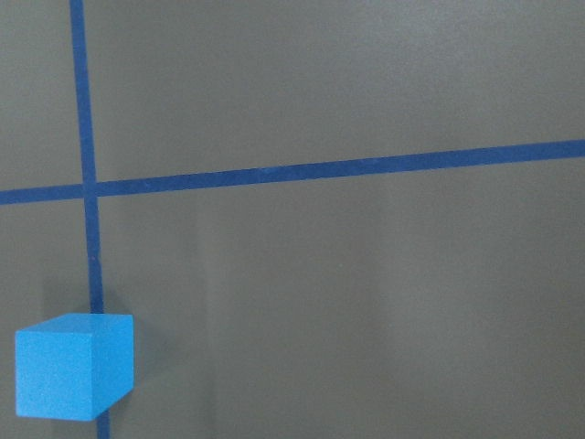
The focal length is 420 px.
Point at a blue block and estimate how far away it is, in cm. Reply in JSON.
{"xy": [74, 357], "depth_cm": 23.9}
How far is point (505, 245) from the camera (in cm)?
25.0
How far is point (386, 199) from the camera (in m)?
0.26
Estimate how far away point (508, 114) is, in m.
0.25
